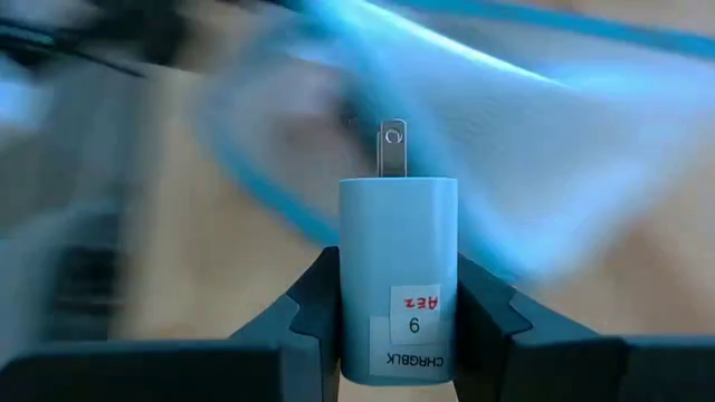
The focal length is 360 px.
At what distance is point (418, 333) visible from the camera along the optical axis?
73 mm

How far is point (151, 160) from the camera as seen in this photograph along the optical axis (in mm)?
368

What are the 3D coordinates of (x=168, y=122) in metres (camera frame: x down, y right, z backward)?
(-0.087, -0.205, -0.388)

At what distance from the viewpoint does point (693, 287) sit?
0.564 ft

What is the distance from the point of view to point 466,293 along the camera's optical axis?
0.07 metres

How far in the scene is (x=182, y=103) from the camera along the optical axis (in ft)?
1.29

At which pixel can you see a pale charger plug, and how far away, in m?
(399, 241), 0.074 m

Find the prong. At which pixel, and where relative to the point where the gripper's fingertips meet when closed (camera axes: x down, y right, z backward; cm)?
(390, 151), offset (-3.1, -0.3, 2.3)

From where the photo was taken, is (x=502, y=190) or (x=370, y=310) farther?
(x=502, y=190)

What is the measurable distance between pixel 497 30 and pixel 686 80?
0.12 m

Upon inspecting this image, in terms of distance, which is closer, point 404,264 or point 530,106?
point 404,264

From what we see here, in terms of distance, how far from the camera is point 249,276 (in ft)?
0.86

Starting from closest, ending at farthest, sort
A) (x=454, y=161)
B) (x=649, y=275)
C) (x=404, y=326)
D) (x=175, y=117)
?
1. (x=404, y=326)
2. (x=649, y=275)
3. (x=454, y=161)
4. (x=175, y=117)

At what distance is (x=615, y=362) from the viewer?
3.7 centimetres

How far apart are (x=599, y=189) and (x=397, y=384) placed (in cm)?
19.2

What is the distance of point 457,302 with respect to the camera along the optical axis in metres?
0.08

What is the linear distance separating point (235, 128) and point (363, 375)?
12.23 inches

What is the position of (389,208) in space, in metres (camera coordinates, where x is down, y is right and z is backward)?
(0.001, 0.007, -0.075)

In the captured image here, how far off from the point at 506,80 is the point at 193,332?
28.6cm
